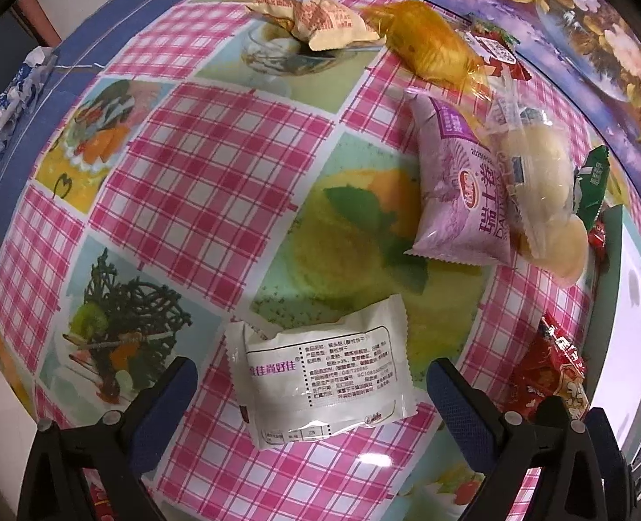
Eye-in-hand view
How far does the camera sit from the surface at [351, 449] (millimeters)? 119
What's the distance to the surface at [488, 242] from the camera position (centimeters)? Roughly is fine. 11
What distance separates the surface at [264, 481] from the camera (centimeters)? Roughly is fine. 11
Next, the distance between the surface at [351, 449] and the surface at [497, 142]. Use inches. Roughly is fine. 7
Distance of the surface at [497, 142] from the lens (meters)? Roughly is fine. 0.11
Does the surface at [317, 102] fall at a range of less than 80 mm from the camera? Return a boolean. false
